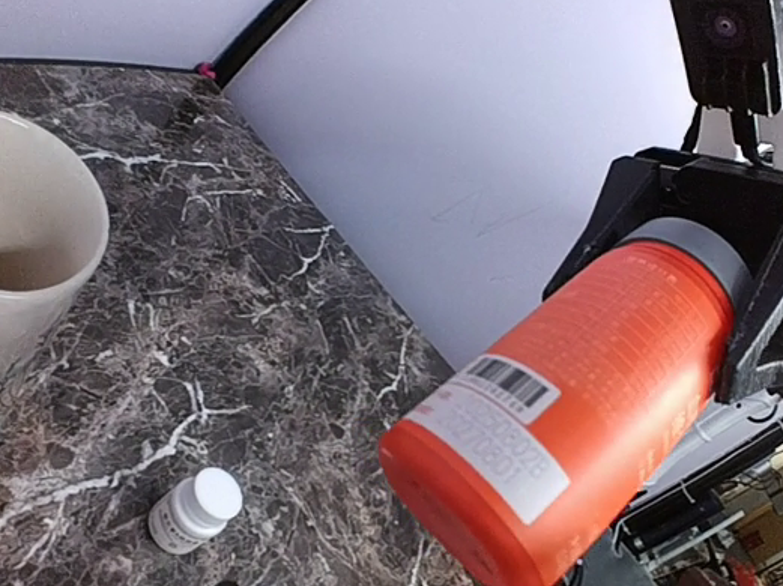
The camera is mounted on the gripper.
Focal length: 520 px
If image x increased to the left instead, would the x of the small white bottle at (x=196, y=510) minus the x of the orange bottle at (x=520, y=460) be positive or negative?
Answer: Positive
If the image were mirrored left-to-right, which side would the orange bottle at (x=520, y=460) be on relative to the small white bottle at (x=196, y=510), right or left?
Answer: Left
